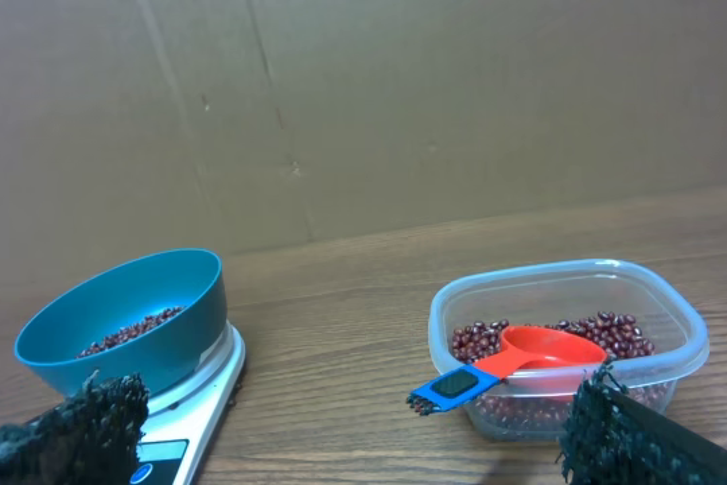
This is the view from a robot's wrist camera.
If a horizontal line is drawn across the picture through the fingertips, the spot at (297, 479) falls below it.
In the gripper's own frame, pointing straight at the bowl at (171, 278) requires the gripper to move down.
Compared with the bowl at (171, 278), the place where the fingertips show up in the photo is lower.
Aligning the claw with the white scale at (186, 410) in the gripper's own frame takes 0.141 m left and 0.196 m down.
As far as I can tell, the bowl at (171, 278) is 0.445 m from the camera.
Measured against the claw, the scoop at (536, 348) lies right.
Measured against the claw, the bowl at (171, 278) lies left.
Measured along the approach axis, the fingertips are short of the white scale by 0.187 m.
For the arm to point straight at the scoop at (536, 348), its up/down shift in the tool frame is 0.109 m down.
